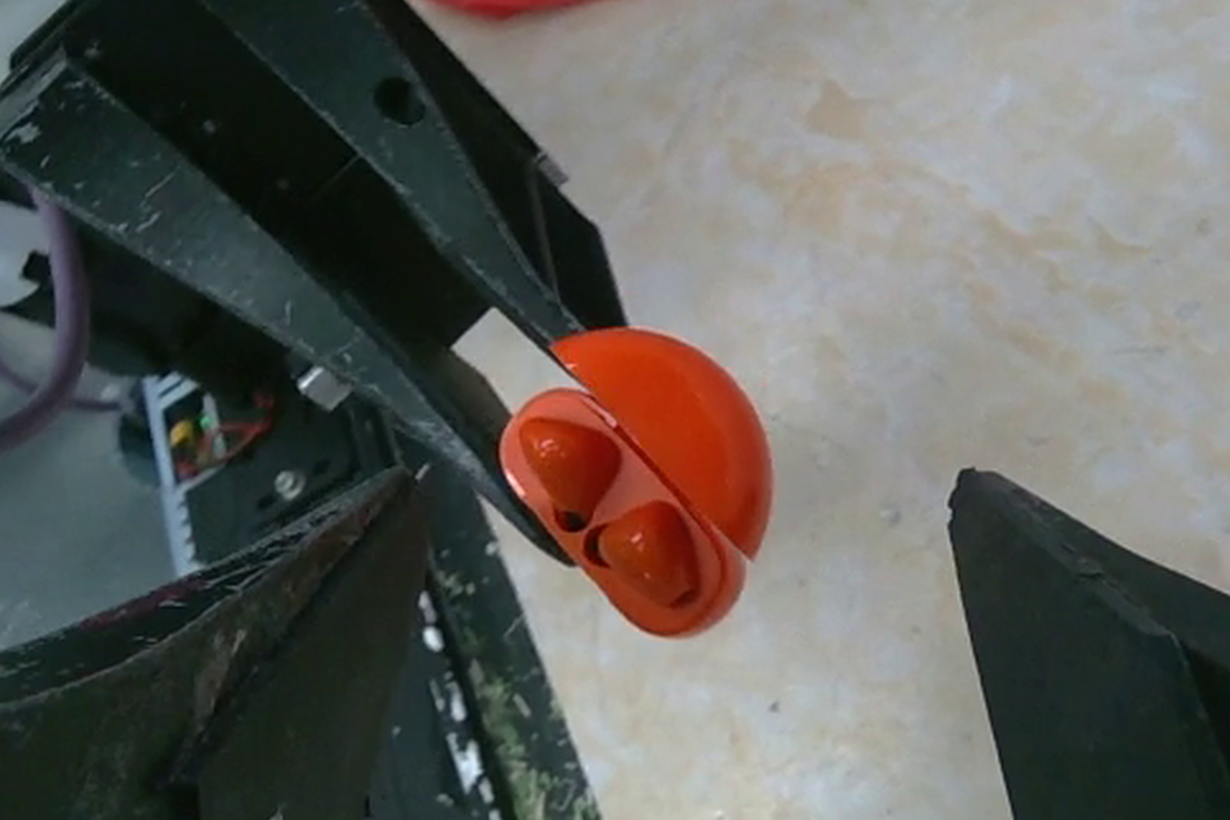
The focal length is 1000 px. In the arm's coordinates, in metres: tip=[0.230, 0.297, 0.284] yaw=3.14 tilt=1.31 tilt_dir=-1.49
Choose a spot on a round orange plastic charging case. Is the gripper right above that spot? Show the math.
Round orange plastic charging case: pixel (645, 472)
Spot straight below the gripper: (695, 489)
Error right in the image ~ -0.008 m
Error up in the image ~ 0.004 m
Image right, in the arm's axes = (cos(yaw), sin(yaw)) = (cos(3.14), sin(3.14)) = (-1.000, 0.002)
Image up, in the arm's axes = (-sin(yaw), cos(yaw)) = (-0.002, -1.000)
Move = error right * image right + error up * image up = -0.008 * (-1.000, 0.002) + 0.004 * (-0.002, -1.000) = (0.008, -0.004) m
New position = tip + move = (0.230, 0.297) + (0.008, -0.004) = (0.238, 0.293) m
Length of the move = sqrt(0.008**2 + (-0.004)**2) = 0.009 m
Lined up (within 0.02 m)? 0.009 < 0.02, so yes
